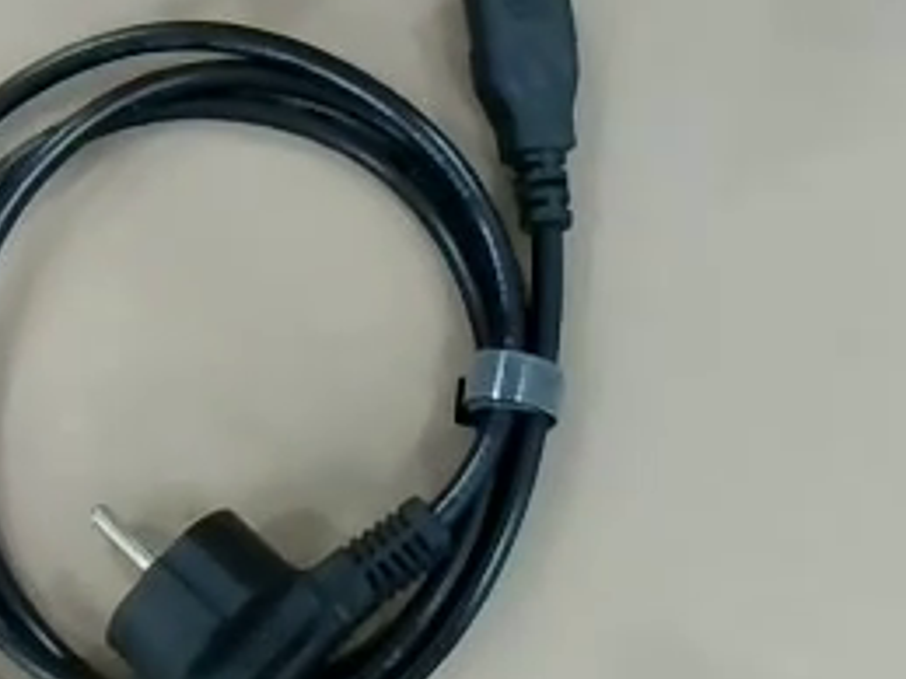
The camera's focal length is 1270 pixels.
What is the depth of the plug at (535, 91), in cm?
26.7
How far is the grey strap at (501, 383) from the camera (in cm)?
25.7
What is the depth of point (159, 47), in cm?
25.9
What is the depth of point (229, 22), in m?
0.27
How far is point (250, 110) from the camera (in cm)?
26.5
